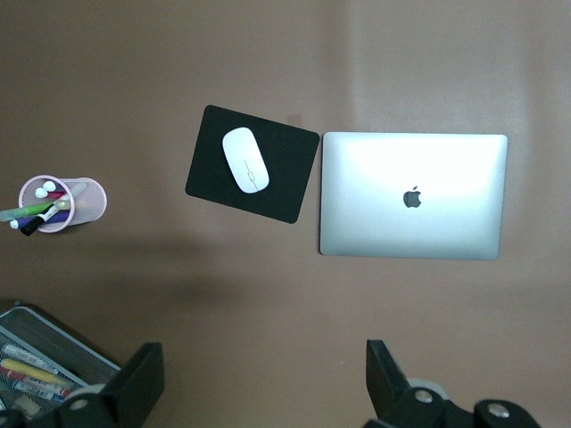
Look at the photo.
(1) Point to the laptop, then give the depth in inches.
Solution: (413, 195), 22.9 inches
